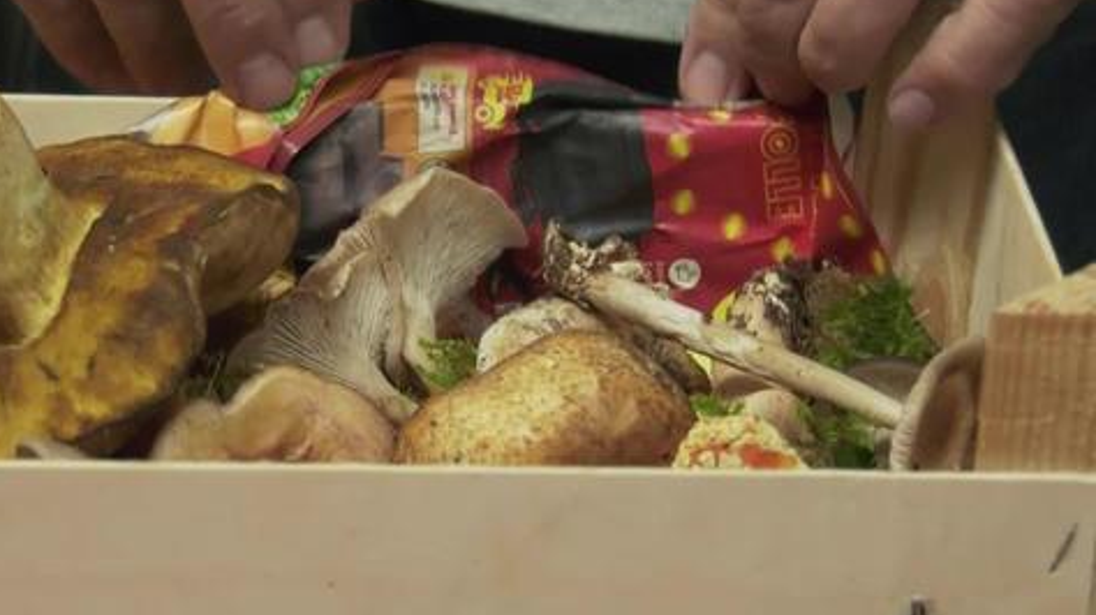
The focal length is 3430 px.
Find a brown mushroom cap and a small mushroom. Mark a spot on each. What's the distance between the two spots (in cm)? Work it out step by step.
Brown mushroom cap: pixel (553, 410), depth ~ 71.6 cm
Small mushroom: pixel (789, 368), depth ~ 77.0 cm
Gap in the image plane ~ 5.7 cm
Depth gap = 77.0 - 71.6 = 5.4 cm
Straight-line distance = sqrt(gap in the image plane**2 + depth gap**2) = sqrt(5.7**2 + 5.4**2) = 7.9 cm
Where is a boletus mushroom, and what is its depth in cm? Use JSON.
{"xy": [42, 257], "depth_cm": 73.9}
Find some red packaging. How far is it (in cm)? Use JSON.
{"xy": [558, 162], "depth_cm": 85.8}
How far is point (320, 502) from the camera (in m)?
0.678
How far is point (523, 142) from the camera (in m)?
0.859
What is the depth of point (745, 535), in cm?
68.8
